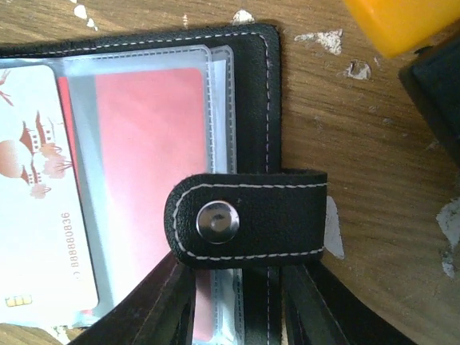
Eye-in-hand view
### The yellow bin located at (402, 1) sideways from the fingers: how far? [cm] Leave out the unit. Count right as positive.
2.6

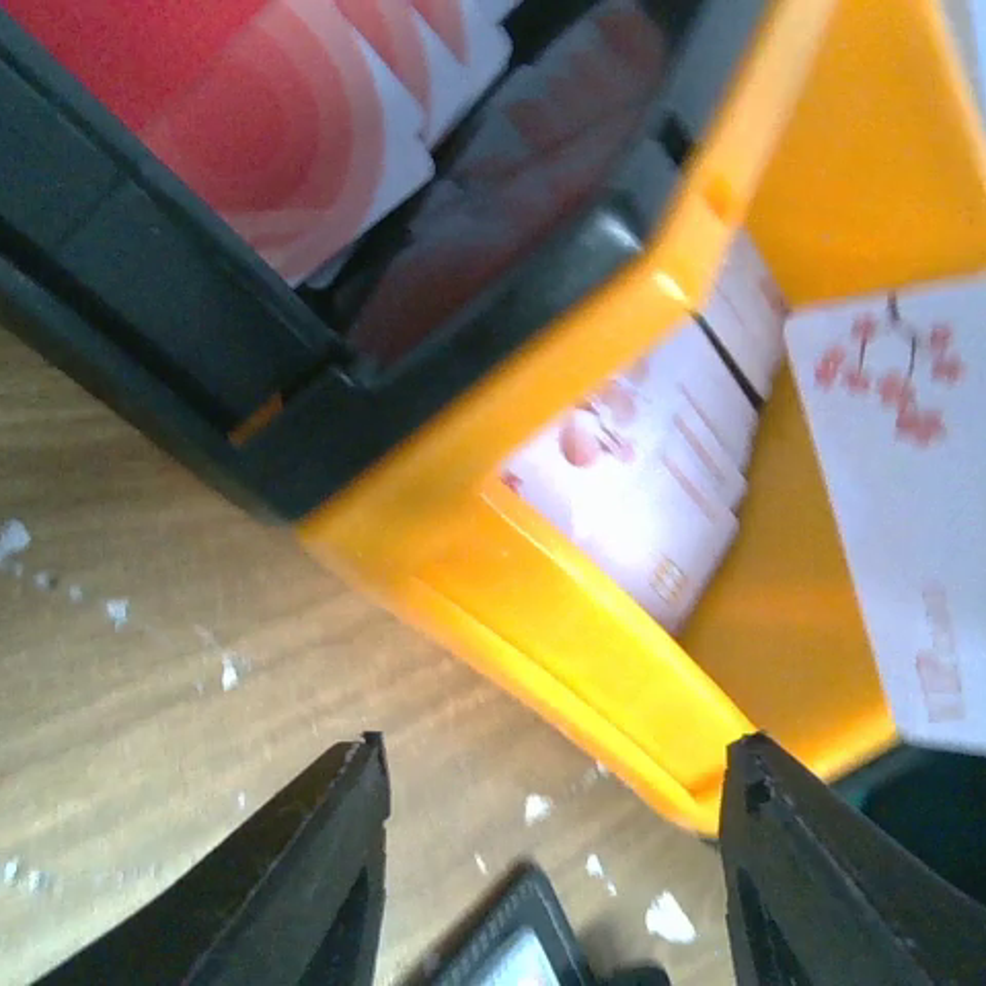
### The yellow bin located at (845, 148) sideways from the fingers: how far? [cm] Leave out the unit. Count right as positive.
7.8

